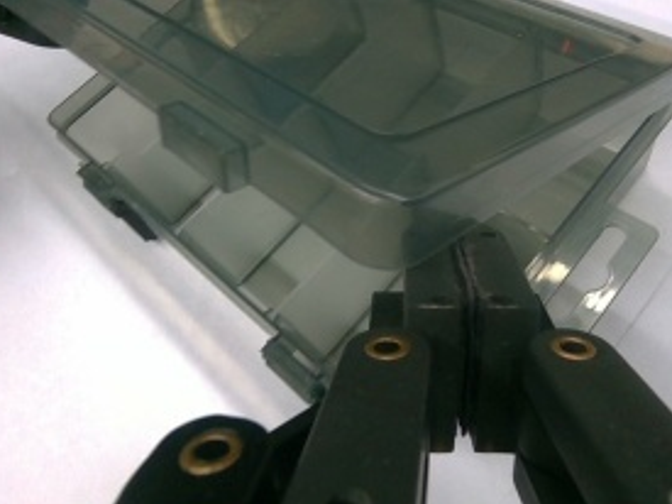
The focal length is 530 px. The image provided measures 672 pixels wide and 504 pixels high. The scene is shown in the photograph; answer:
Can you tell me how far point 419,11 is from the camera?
0.607 feet

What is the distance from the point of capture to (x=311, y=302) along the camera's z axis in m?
0.14

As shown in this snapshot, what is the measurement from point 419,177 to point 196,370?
0.14 meters

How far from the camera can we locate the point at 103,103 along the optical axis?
22.6 centimetres

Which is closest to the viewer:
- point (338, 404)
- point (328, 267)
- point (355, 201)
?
point (338, 404)

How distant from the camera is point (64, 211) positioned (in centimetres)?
26.1

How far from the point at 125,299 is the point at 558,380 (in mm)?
195

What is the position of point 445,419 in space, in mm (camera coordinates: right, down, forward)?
(17, 26, 79)

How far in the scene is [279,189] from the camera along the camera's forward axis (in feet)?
0.34

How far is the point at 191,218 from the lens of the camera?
17.8cm

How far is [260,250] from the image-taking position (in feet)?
0.68

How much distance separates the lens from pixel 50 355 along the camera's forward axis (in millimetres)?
223

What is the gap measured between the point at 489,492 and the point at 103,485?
129 millimetres

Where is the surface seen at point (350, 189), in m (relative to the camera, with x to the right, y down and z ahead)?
(0.003, -0.010, 0.089)

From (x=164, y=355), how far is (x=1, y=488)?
7.0 cm

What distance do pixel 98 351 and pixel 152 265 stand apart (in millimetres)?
38

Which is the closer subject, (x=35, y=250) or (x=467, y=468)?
(x=467, y=468)

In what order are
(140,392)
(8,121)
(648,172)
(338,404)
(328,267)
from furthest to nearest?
(8,121), (140,392), (648,172), (328,267), (338,404)

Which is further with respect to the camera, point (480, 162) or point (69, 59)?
point (69, 59)

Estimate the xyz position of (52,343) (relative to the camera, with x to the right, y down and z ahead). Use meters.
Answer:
(-0.111, 0.036, 0.226)

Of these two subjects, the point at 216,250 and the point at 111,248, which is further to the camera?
the point at 111,248

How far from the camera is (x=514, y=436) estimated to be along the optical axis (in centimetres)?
7.8

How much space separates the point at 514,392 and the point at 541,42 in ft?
0.41
